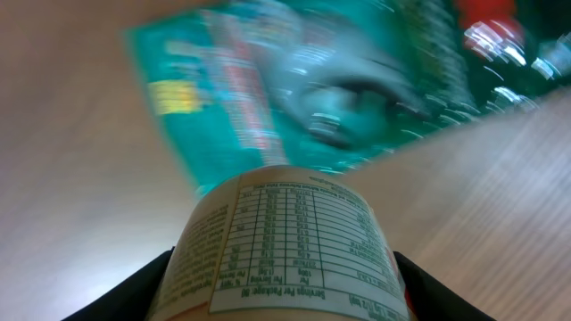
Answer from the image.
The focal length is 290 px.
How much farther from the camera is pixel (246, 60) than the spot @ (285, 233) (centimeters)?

12.1

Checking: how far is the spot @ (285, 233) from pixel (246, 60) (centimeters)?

14.9

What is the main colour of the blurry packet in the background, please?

The packet is mainly teal green.

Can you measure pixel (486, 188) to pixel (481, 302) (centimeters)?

9.2

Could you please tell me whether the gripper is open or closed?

The gripper appears to be closed around an object.

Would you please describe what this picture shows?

The picture shows a rounded object with a printed label of text and a table in the foreground, with a blurry, shiny packet lying on a brownish surface behind it.

